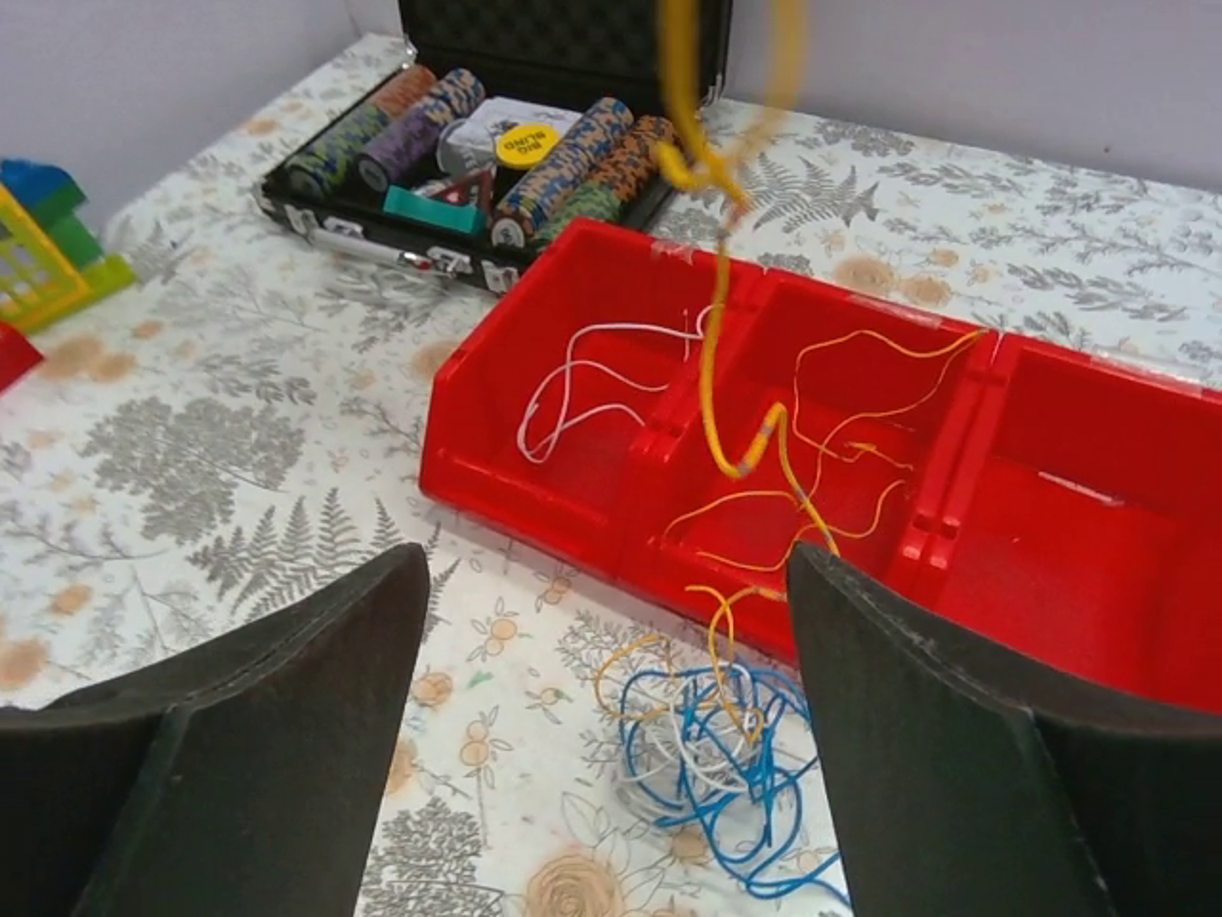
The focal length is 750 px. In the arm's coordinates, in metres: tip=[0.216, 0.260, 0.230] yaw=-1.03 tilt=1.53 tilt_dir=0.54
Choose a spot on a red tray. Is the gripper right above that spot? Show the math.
Red tray: at (1051, 511)
Where the gripper would land: (662, 820)
Error right in the image ≈ 0.205 m
Error up in the image ≈ 0.142 m
Image right, in the arm's axes = (cos(yaw), sin(yaw)) = (cos(-1.03), sin(-1.03)) = (0.515, -0.857)
Image up, in the arm's axes = (-sin(yaw), cos(yaw)) = (0.857, 0.515)
Move = error right × image right + error up × image up = 0.205 × (0.515, -0.857) + 0.142 × (0.857, 0.515) = (0.227, -0.103) m
Target = tip + move = (0.216, 0.260) + (0.227, -0.103) = (0.443, 0.157) m
Length of the move = √(0.227² + (-0.103)²) = 0.249 m
Lined up (within 0.02 m)? 0.249 ≥ 0.02, so no
